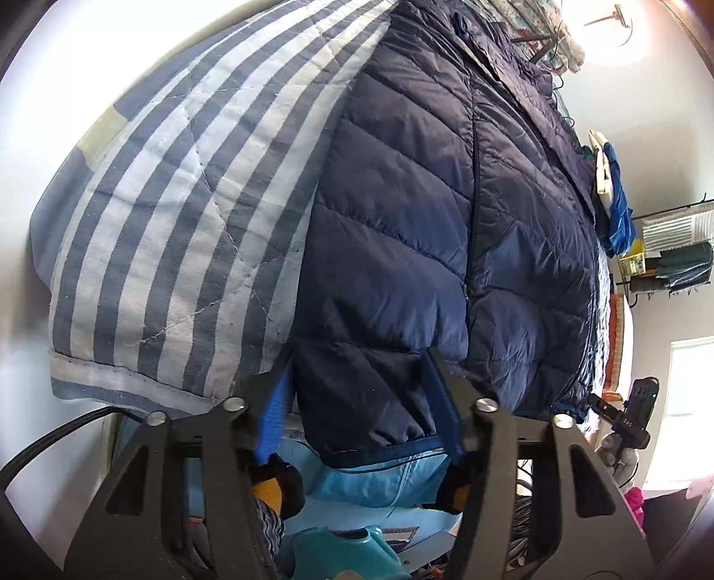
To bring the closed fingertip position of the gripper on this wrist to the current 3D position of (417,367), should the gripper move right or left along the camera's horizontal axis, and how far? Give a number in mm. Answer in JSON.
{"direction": "right", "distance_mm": 27}

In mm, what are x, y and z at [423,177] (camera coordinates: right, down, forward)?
(39, -62, 147)

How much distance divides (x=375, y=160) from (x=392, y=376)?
0.10m

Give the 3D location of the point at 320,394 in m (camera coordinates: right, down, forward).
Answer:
(-0.015, 0.044, 0.103)

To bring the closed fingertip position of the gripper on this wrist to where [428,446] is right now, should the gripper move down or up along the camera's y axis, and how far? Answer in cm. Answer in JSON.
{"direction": "down", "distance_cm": 4.0}

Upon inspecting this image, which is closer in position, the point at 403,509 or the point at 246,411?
the point at 246,411

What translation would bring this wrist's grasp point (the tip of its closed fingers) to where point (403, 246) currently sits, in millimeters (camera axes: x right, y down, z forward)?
(23, -53, 1)

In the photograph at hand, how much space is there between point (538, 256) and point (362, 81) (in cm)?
18.6

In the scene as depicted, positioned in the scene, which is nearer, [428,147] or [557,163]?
[428,147]

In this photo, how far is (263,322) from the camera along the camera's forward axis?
11.3cm

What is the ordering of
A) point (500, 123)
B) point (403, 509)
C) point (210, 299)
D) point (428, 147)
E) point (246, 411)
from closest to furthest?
point (246, 411) → point (210, 299) → point (428, 147) → point (500, 123) → point (403, 509)

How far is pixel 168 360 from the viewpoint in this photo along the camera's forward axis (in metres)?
0.09

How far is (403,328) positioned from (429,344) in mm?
19

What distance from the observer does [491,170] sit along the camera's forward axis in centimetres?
18.0

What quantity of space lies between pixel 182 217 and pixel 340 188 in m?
0.07

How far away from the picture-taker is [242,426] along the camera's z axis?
6.9cm

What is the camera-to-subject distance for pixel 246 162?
115mm

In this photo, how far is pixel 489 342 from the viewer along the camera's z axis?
6.22 inches

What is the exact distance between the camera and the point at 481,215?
16.8 cm

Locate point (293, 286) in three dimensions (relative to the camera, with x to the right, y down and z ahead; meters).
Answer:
(-0.028, 0.001, 0.121)

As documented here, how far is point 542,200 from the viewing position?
0.20 meters

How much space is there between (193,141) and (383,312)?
120mm

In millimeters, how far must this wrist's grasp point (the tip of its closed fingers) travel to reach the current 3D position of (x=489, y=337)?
90

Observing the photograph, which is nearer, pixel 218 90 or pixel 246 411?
pixel 246 411

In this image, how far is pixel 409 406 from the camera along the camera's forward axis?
0.357 ft

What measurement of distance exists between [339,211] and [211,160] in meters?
0.07

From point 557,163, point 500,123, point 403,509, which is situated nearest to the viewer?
point 500,123
